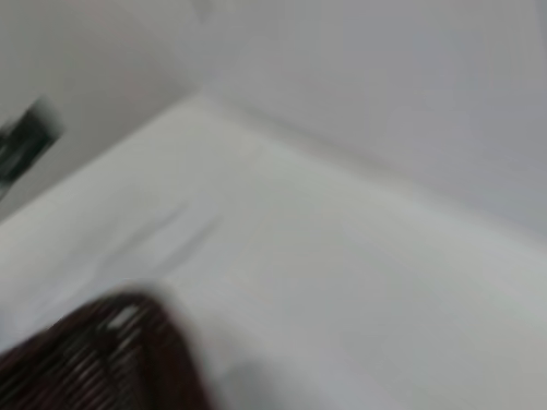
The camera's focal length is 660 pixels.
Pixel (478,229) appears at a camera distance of 17.0 inches.
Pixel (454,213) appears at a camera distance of 17.7 inches.
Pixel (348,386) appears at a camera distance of 15.0 inches.
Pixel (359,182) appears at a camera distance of 21.0 inches.
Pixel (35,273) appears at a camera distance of 25.9 inches.
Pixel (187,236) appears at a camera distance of 23.4 inches.
